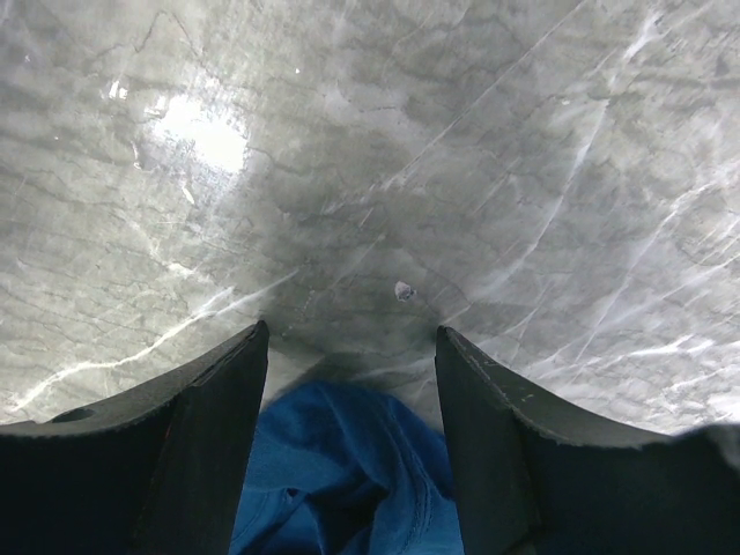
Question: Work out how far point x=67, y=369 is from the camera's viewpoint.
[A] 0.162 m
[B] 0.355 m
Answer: A

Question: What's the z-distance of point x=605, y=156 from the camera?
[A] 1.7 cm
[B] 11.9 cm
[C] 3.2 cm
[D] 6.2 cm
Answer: B

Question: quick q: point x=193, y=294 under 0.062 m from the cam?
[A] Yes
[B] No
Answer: B

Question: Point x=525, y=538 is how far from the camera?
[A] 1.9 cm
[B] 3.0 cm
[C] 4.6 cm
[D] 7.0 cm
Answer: D

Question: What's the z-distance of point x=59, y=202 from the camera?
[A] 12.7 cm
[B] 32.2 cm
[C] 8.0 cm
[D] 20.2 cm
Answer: A

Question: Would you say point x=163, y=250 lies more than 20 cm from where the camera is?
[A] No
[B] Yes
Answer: A

